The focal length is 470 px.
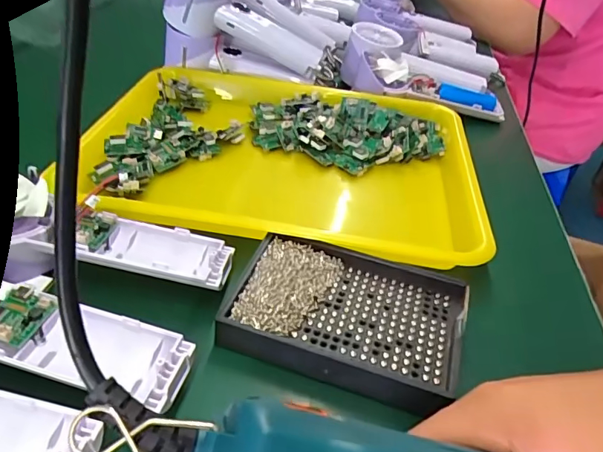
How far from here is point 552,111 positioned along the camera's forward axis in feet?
2.803

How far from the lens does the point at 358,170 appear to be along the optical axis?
0.420m

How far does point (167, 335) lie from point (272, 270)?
0.078 meters

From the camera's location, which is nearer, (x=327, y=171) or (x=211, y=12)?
(x=327, y=171)

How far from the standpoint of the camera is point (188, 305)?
0.288 meters

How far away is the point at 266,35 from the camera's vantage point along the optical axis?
47.5 cm

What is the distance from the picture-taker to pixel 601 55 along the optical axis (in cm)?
79.6

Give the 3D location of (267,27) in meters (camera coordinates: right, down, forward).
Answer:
(-0.035, -0.205, 0.482)

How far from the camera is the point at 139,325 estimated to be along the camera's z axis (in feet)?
0.822

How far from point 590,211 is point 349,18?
4.225 feet

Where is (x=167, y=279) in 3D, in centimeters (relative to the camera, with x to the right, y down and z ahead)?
(-8.3, 3.3, 28.8)

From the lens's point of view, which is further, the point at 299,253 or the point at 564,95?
the point at 564,95

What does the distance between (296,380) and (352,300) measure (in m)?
0.061

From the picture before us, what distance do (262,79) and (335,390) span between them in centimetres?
34.8

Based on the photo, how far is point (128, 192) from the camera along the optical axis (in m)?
0.355

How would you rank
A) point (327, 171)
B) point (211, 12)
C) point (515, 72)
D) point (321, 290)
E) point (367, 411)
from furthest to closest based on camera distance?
point (515, 72), point (211, 12), point (327, 171), point (321, 290), point (367, 411)

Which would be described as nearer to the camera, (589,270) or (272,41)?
(272,41)

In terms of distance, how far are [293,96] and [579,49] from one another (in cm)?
57.8

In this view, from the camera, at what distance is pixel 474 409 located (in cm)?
18.5

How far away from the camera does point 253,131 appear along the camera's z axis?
0.447 metres

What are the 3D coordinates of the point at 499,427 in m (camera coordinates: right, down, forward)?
(0.076, 0.077, 0.178)

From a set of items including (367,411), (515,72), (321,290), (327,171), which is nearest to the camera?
(367,411)

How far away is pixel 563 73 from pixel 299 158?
0.633 m
